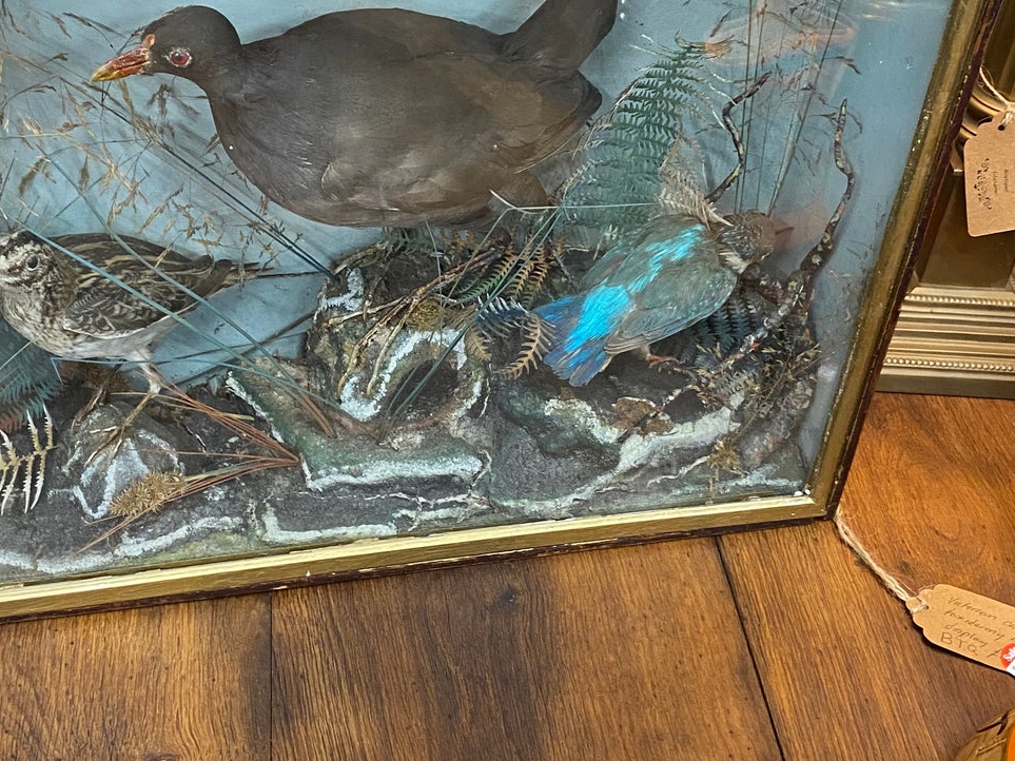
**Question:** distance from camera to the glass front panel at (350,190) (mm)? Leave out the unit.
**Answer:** 1123

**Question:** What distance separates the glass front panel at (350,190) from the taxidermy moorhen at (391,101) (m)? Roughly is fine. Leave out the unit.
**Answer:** 0.05

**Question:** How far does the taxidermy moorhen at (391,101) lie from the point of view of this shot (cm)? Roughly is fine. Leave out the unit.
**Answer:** 110

